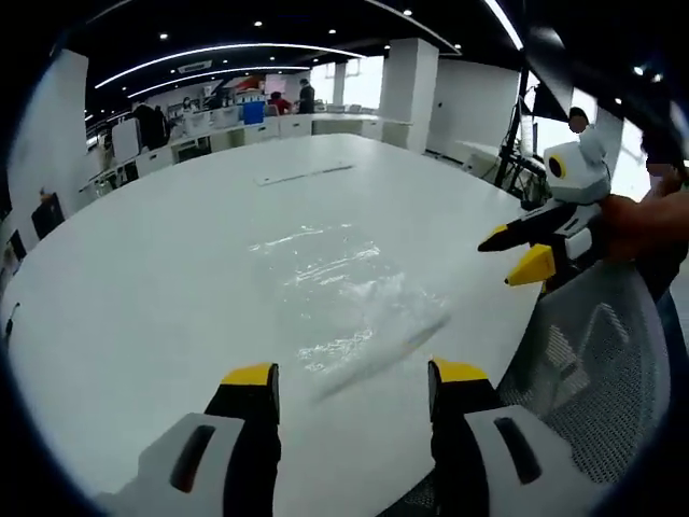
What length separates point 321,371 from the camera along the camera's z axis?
183 millimetres

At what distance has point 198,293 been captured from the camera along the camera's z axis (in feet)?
0.765

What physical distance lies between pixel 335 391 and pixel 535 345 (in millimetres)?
234

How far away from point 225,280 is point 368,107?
4.740 meters

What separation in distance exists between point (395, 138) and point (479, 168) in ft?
6.259

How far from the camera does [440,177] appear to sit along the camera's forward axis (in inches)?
26.58

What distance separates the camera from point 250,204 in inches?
16.48

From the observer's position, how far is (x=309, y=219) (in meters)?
0.382

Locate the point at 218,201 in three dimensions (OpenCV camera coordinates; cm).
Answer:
(-29.0, -12.8, 42.6)

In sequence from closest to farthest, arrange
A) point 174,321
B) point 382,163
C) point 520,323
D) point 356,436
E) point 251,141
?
1. point 356,436
2. point 174,321
3. point 520,323
4. point 382,163
5. point 251,141

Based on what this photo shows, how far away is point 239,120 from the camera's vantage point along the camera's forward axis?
1.888 meters

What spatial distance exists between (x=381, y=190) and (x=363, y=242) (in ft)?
0.756

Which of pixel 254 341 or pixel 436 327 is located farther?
pixel 436 327

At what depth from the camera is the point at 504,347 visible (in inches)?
7.99

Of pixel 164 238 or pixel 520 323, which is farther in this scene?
pixel 164 238

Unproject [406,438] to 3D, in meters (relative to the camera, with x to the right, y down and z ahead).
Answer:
(0.044, 0.142, 0.136)

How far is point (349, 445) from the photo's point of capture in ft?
0.432

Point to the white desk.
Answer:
(140, 269)
